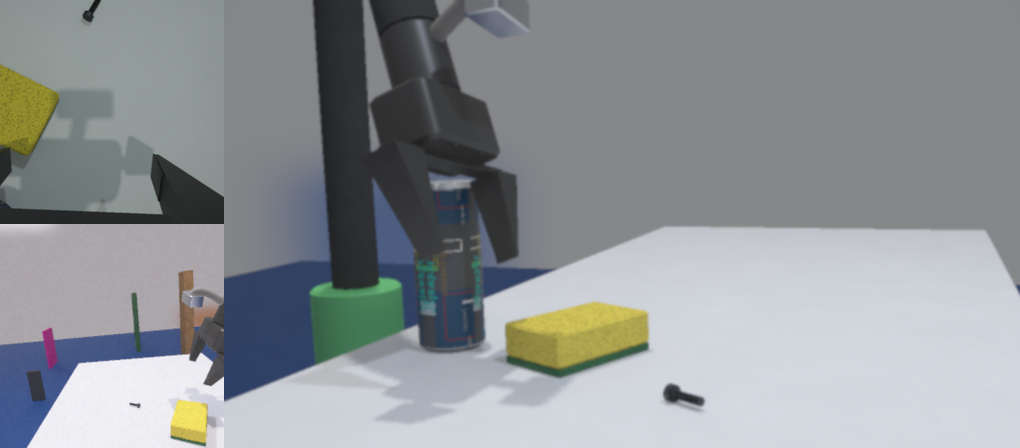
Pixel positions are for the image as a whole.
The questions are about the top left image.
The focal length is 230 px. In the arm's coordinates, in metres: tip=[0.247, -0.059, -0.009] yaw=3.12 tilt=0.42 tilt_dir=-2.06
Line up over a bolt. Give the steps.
Bolt: at (91, 10)
Spot straight below the gripper: (73, 151)
Error right in the picture ~ 0.009 m
Error up in the picture ~ 0.148 m
Picture right, in the arm's axes = (cos(yaw), sin(yaw)) = (cos(3.12), sin(3.12)) = (-1.000, 0.022)
Picture up, in the arm's axes = (-sin(yaw), cos(yaw)) = (-0.022, -1.000)
Move = error right * picture right + error up * picture up = 0.009 * (-1.000, 0.022) + 0.148 * (-0.022, -1.000) = (-0.012, -0.148) m
Target = tip + move = (0.247, -0.059) + (-0.012, -0.148) = (0.235, -0.207) m
Length of the move = sqrt((-0.012)**2 + (-0.148)**2) = 0.148 m
Lined up to begin with (within 0.02 m)? 0.148 >= 0.02, so no
